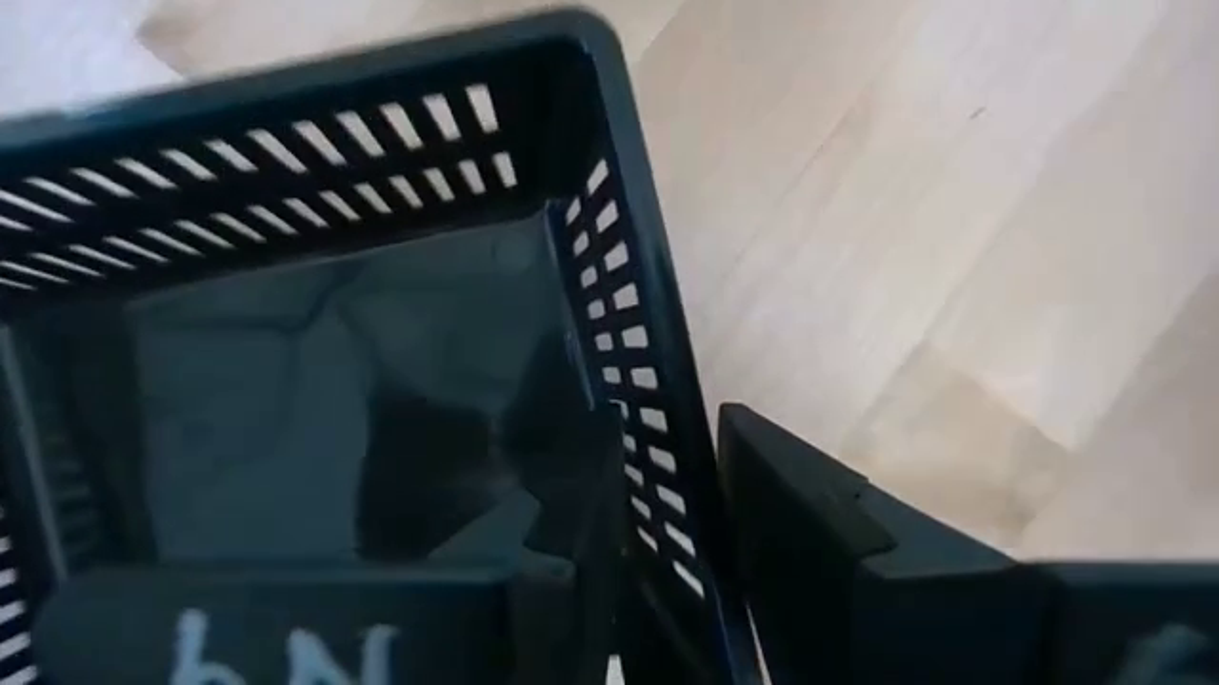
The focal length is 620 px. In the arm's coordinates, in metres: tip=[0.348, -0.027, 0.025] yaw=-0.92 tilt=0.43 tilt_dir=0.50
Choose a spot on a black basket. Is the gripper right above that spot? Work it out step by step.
Black basket: at (290, 170)
Going straight down, the gripper lands at: (667, 445)
Offset right in the picture: about -0.063 m
Offset up in the picture: about 0.046 m
Picture right, in the arm's axes = (cos(yaw), sin(yaw)) = (cos(-0.92), sin(-0.92)) = (0.606, -0.796)
Picture up, in the arm's axes = (-sin(yaw), cos(yaw)) = (0.796, 0.606)
Move = offset right * picture right + offset up * picture up = -0.063 * (0.606, -0.796) + 0.046 * (0.796, 0.606) = (-0.002, 0.078) m
Target = tip + move = (0.348, -0.027) + (-0.002, 0.078) = (0.346, 0.051) m
Distance to move = sqrt((-0.002)^2 + 0.078^2) = 0.078 m
Lined up (within 0.02 m)? 0.078 >= 0.02, so no
